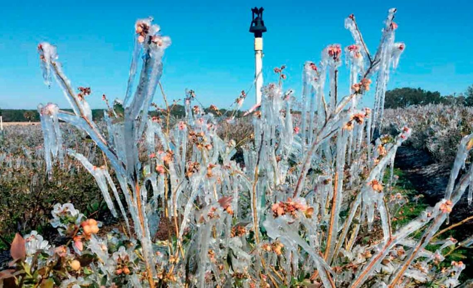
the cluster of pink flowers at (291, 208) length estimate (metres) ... 0.07
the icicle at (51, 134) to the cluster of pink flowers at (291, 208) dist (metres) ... 0.44
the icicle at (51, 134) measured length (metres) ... 0.12
